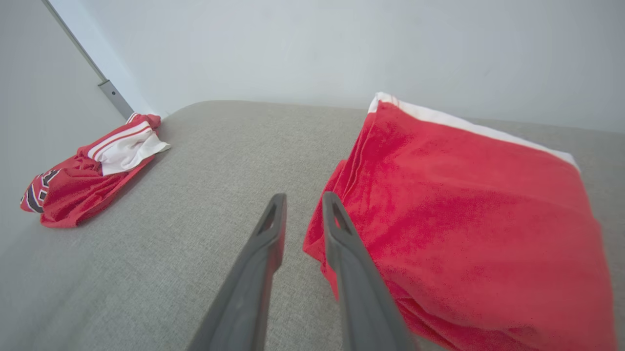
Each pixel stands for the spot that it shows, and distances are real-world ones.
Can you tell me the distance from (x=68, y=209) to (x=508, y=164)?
0.48m

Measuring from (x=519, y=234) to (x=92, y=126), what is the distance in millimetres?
1175

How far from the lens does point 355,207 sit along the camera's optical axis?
0.15 meters

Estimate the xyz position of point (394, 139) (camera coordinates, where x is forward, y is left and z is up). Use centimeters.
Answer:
(17.0, -5.7, 3.8)

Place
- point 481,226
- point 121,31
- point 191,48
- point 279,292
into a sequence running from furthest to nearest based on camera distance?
point 121,31 → point 191,48 → point 279,292 → point 481,226

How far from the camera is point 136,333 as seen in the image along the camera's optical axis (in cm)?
18.2

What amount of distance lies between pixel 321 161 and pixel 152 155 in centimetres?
25.4

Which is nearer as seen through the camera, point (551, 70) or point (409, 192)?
point (409, 192)

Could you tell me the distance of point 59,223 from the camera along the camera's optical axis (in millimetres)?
287

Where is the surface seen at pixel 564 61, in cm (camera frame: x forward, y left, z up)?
(30.1, -33.8, 17.7)

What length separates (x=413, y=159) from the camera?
0.16m

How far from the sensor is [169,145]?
36.7cm

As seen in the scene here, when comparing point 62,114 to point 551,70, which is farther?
point 62,114

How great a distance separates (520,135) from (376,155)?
186mm

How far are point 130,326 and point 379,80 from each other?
19.58 inches

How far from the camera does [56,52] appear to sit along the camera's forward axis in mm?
689

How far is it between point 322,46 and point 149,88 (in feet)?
2.56

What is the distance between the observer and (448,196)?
13.7cm

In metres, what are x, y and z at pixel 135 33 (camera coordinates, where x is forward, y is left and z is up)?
(0.707, 0.551, 0.494)

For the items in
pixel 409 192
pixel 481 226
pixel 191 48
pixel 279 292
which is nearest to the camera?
pixel 481 226

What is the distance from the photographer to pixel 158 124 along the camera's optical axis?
46.0cm

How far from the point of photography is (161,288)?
200 millimetres

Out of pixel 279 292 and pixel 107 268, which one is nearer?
pixel 279 292
